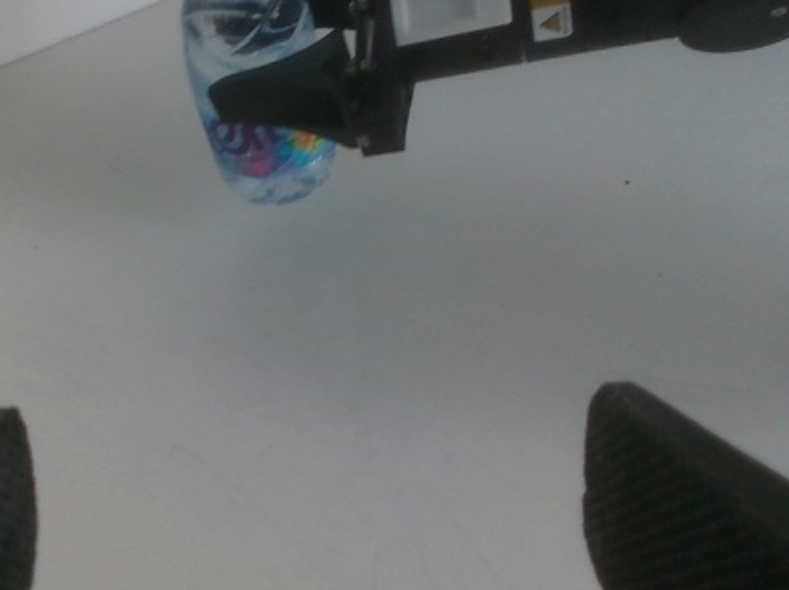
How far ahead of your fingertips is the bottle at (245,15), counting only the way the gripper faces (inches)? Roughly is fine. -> 12 in.
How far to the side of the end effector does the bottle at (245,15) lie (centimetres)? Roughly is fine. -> Left by 2 cm.
